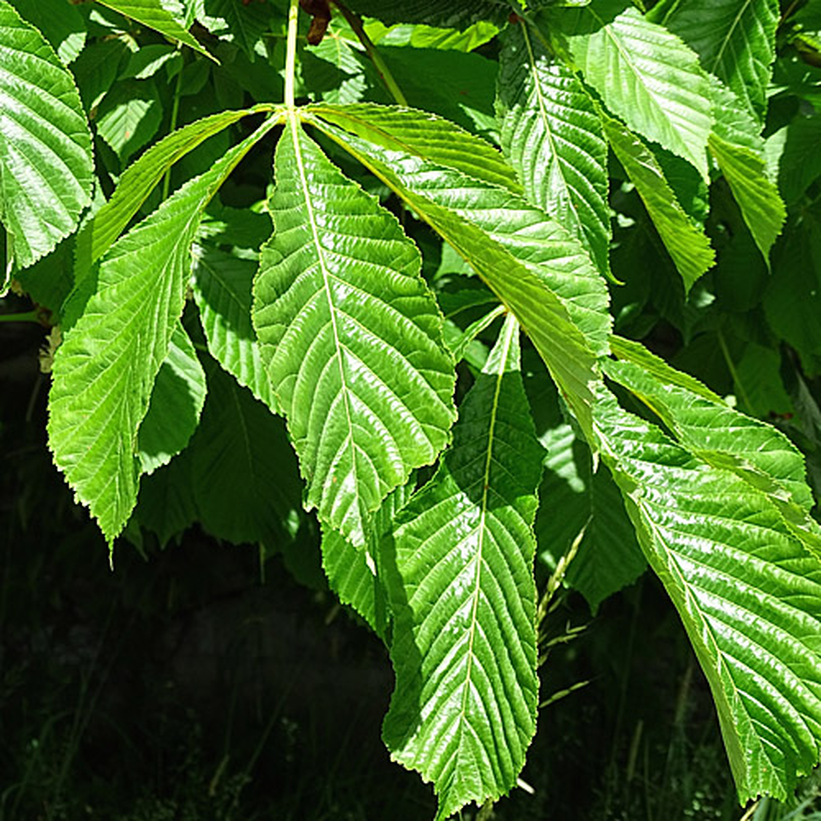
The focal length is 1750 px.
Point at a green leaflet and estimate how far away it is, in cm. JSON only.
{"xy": [468, 598], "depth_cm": 59.9}
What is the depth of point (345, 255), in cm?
54.6
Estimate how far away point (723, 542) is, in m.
0.588
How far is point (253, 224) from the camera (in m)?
0.744
